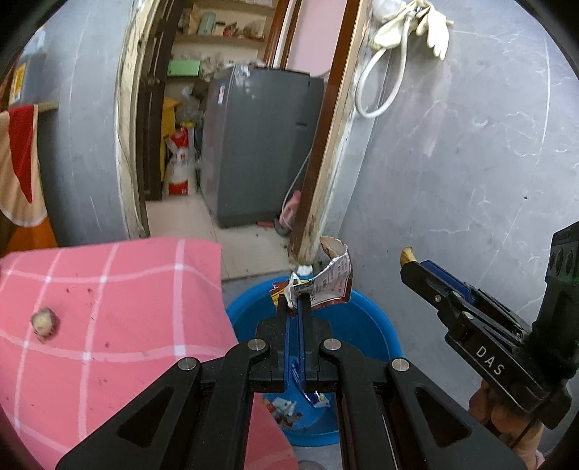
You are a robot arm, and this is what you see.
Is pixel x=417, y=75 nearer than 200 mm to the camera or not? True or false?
False

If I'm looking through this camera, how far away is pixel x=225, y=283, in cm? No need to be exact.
It's roughly 87 cm from the lens.

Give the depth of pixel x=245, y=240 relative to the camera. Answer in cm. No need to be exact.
Pixel x=245, y=240 sits about 112 cm away.

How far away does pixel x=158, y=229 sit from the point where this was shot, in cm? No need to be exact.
Pixel x=158, y=229 sits about 106 cm away.

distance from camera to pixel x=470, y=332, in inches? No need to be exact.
Maybe 3 in.

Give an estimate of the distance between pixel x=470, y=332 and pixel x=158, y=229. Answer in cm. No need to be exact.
About 128 cm.

